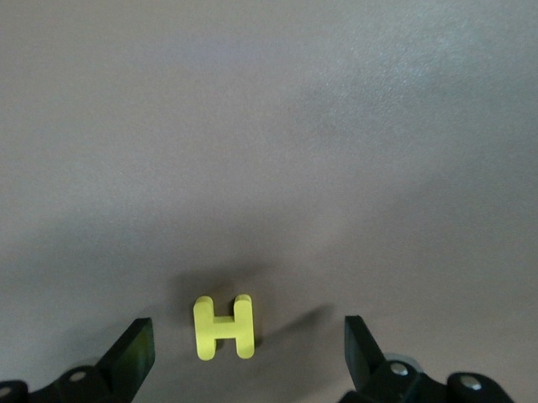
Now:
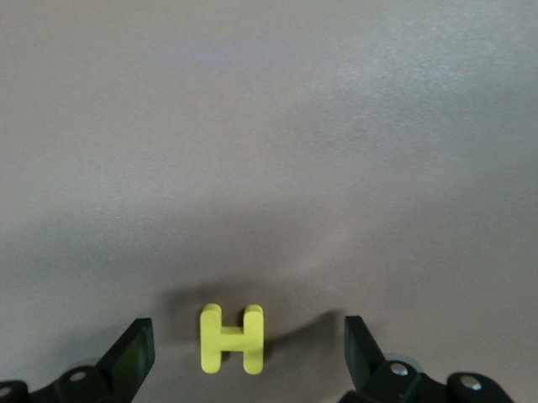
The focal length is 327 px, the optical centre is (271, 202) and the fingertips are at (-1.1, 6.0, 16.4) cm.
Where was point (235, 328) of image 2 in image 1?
[227, 317]
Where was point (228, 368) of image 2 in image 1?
[222, 354]
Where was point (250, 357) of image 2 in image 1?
[242, 343]
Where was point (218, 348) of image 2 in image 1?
[212, 337]
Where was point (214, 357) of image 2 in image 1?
[209, 345]
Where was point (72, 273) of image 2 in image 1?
[71, 276]
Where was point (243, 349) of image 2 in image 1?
[235, 336]
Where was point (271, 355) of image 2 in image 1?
[262, 340]
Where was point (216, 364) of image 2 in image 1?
[211, 352]
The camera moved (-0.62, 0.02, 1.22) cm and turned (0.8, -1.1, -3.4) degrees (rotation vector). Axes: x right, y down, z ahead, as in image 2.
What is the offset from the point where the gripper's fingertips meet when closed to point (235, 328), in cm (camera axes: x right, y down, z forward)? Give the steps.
In image 1: (227, 317)
Lens distortion: small
Without the rotation = (227, 317) rotated by (-0.8, 1.1, 3.4) degrees = (226, 319)
Shift in x = 226 - 235 = -9 px, too small to triangulate
Depth: about 15.5 cm
Right of the camera = (x - centre x) * depth / focal length = (235 - 271) * 15.5 / 327 = -1.7 cm
Down from the camera = (y - centre y) * depth / focal length = (328 - 202) * 15.5 / 327 = 6.0 cm
Offset = (right, down, depth) - fingertips = (-1.7, 6.0, 15.5) - (-1.1, 6.0, 16.4) = (-0.6, 0.0, -0.9) cm
Would the fingertips close on that exact spot? yes
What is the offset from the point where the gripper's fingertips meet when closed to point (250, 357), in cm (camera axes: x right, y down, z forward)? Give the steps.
In image 1: (242, 343)
Lens distortion: small
Without the rotation = (242, 343) rotated by (-0.8, 1.1, 3.4) degrees = (240, 346)
Shift in y = 346 - 357 = -11 px
Pixels from centre = 346 - 202 = 144 px
Depth = (focal length * move down - pixels from centre * move ahead) / shift = (327 * 0.02 - 144 * 1.22) / (-11) = (6.54 - 175.68) / (-11) = -169.14 / (-11) = 15.4 cm
Right of the camera = (x - centre x) * depth / focal length = (250 - 271) * 15.4 / 327 = -1.0 cm
Down from the camera = (y - centre y) * depth / focal length = (357 - 202) * 15.4 / 327 = 7.3 cm
Offset = (right, down, depth) - fingertips = (-1.0, 7.3, 15.4) - (-1.1, 6.0, 16.4) = (0.1, 1.3, -1.0) cm
Would the fingertips close on that exact spot? maybe
